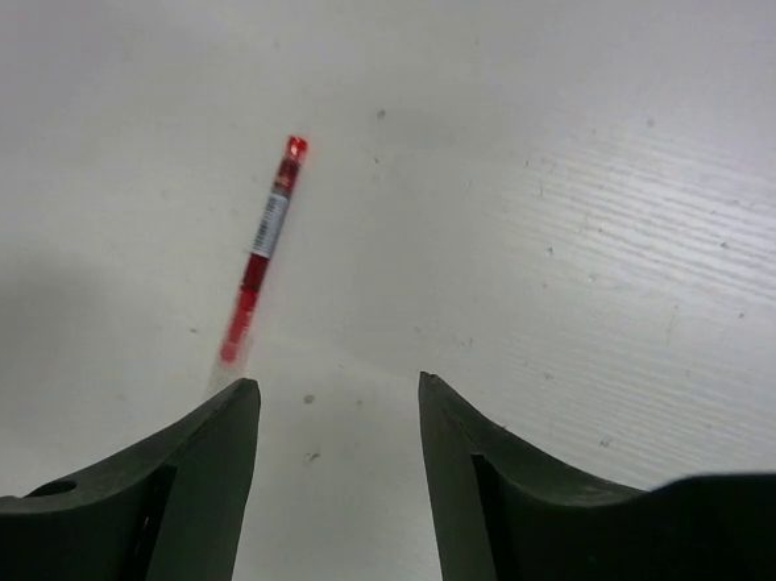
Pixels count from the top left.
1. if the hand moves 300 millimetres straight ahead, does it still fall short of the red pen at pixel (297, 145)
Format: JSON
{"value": false}
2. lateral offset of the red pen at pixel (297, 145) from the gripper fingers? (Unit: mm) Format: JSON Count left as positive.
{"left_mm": 23}
